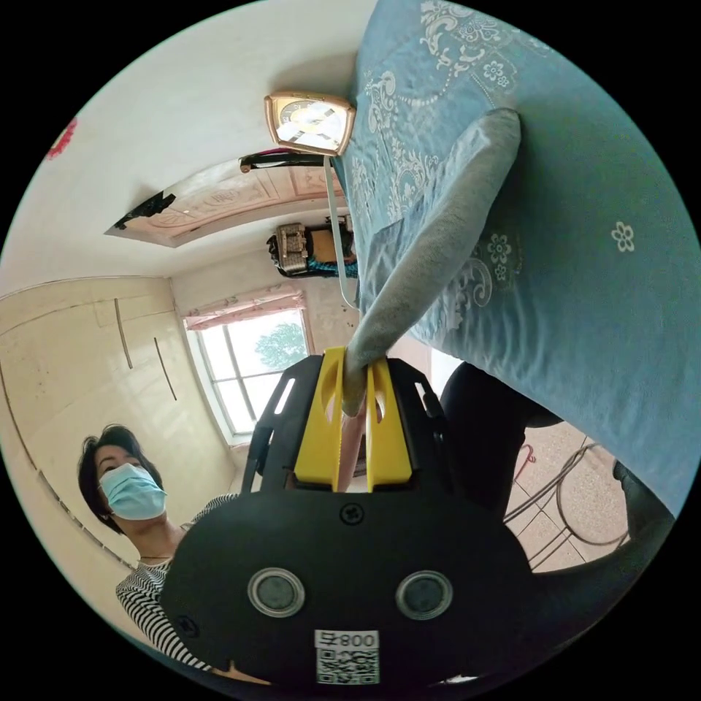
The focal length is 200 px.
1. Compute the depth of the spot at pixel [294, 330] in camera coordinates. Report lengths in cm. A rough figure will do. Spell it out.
Three hundred forty-three centimetres
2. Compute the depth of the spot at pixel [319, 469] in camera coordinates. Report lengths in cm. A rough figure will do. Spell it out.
Six centimetres
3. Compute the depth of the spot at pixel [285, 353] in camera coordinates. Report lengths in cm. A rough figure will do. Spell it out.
Three hundred fifty-five centimetres
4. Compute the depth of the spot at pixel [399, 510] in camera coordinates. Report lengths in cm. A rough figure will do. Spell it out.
Five centimetres
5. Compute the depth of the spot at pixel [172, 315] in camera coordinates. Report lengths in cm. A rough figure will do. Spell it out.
Two hundred ninety-three centimetres
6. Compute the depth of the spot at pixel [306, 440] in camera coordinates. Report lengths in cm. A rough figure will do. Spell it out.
Seven centimetres
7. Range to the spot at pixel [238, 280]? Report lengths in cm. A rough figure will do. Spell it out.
Two hundred ninety-seven centimetres
